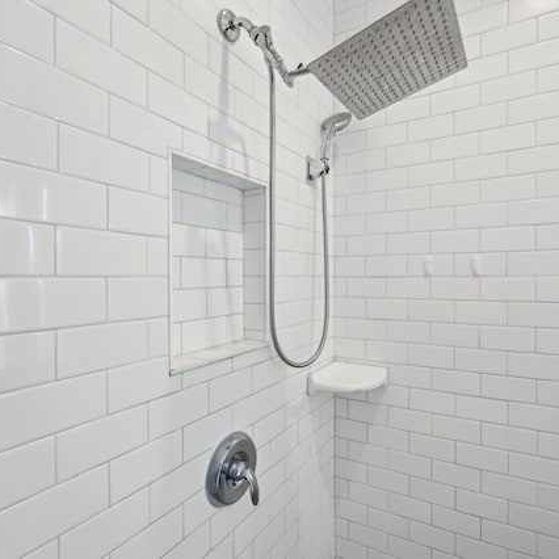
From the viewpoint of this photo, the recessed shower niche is 818 mm away.
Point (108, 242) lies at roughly 551 mm from the camera.
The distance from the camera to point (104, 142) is 547 mm.
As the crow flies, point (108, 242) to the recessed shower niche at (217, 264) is 277 mm.
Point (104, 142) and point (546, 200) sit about 775 mm from each other.
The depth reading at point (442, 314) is 981 mm.
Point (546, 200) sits 882 mm from the camera.
